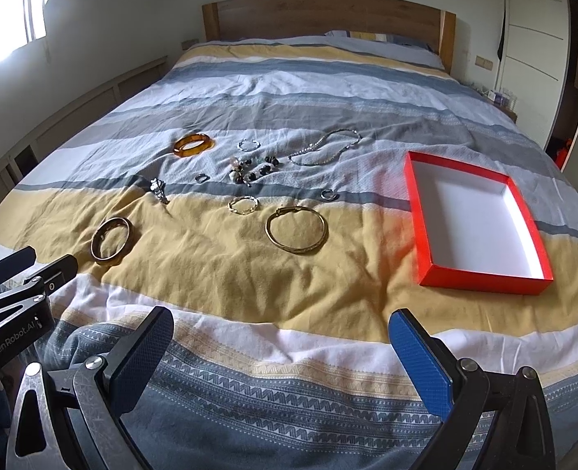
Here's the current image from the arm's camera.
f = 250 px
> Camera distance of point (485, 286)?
about 21.0 cm
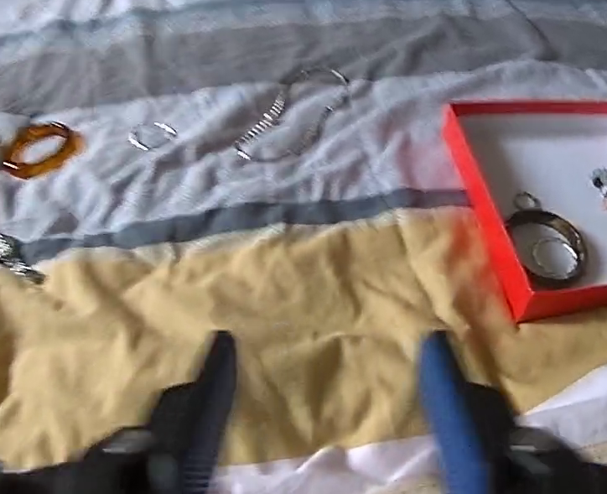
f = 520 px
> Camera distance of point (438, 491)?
about 22.9 cm
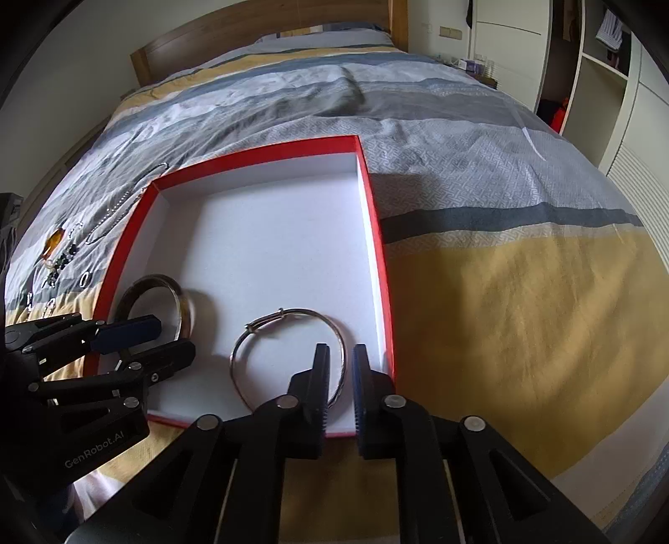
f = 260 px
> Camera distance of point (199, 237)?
about 19.3 cm
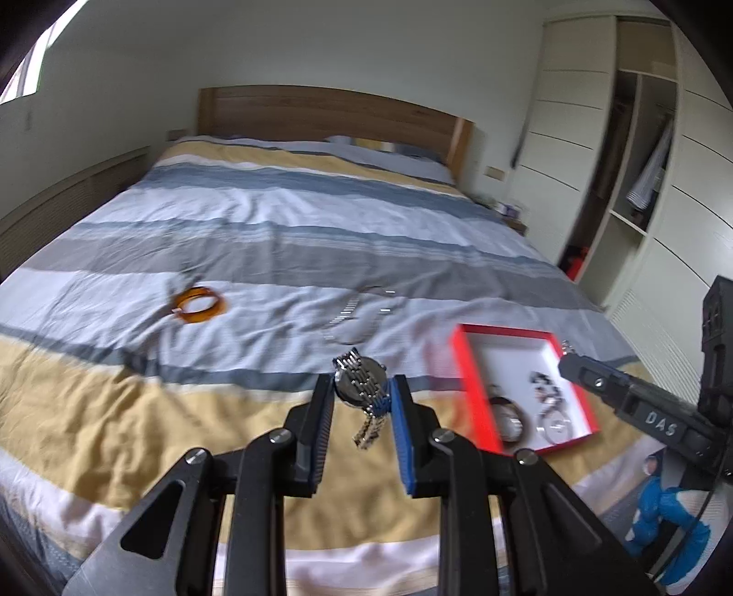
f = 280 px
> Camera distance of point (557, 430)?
about 31.1 cm
